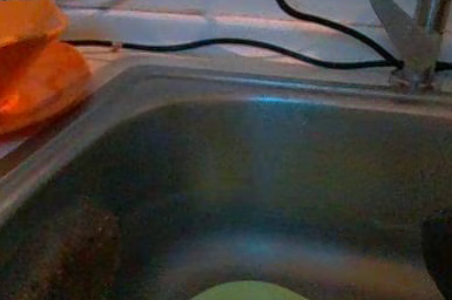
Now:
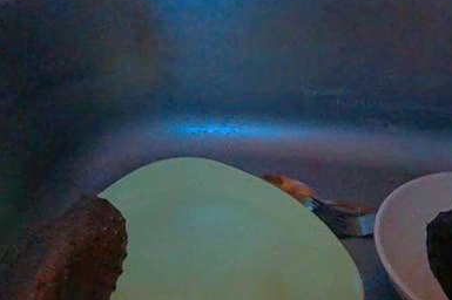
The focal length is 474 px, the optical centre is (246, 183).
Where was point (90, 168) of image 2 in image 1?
[162, 282]
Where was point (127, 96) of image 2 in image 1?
[203, 213]
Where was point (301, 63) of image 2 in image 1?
[376, 198]
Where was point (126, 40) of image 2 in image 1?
[211, 162]
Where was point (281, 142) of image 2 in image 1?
[348, 270]
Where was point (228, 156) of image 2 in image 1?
[295, 280]
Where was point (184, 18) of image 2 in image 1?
[269, 146]
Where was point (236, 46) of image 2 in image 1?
[315, 176]
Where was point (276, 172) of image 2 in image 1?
out of view
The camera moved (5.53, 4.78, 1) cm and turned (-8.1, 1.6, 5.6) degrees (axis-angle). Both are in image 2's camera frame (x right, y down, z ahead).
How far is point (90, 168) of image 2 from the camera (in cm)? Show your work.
In image 1: (162, 282)
Lens distortion: small
With the camera's turn undone = (162, 282) rotated by (8.1, -1.6, -5.6) degrees = (157, 222)
Shift in x = 157 - 90 = 67 px
Pixels from centre = 157 - 246 = -89 px
Depth = (focal length * move right - pixels from centre * move ahead) / shift = (474 * 5.53 - (-89) * 1) / 67 = (2621.22 - (-89)) / 67 = 2710.22 / 67 = 40.5 cm
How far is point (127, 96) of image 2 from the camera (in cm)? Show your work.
In image 1: (203, 213)
Lens distortion: small
With the camera's turn undone = (203, 213) rotated by (8.1, -1.6, -5.6) degrees = (189, 151)
Shift in x = 189 - 127 = 62 px
Pixels from centre = 189 - 246 = -57 px
Depth = (focal length * move right - pixels from centre * move ahead) / shift = (474 * 5.53 - (-57) * 1) / 62 = (2621.22 - (-57)) / 62 = 2678.22 / 62 = 43.2 cm
